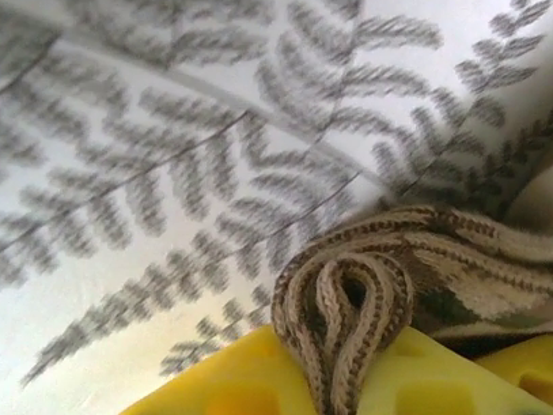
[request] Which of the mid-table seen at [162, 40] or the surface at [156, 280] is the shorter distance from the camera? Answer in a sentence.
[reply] Between the mid-table seen at [162, 40] and the surface at [156, 280], the one more in the foreground is the mid-table seen at [162, 40].
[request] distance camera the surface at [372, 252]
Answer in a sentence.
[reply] The estimated depth of the surface at [372, 252] from the camera is 8.5 cm.
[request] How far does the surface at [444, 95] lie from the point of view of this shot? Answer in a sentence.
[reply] The image puts the surface at [444, 95] at a depth of 7.9 cm.
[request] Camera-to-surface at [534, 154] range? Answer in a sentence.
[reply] From the viewpoint of this photo, the surface at [534, 154] is 10.3 cm away.
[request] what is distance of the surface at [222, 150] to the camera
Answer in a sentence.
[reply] The camera is separated from the surface at [222, 150] by 6.8 cm.
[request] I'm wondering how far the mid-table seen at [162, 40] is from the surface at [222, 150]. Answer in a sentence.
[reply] A straight line from the surface at [222, 150] to the mid-table seen at [162, 40] would be 1.7 cm long.
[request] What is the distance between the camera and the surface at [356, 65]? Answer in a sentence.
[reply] The camera is separated from the surface at [356, 65] by 6.8 cm.
